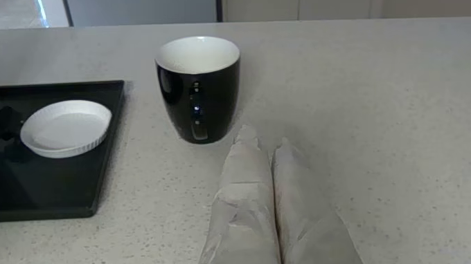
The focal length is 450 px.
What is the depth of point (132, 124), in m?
0.535
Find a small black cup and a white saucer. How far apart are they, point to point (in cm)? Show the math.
Small black cup: at (197, 60), depth ≈ 50.2 cm
White saucer: at (64, 129), depth ≈ 51.9 cm
Gap in the image plane ≈ 17.3 cm
Depth gap = 51.9 - 50.2 = 1.7 cm
Straight-line distance = √(gap in the image plane² + depth gap²) = √(17.3² + 1.7²) = 17.4 cm
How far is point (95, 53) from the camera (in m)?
0.685
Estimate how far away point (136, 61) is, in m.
0.657
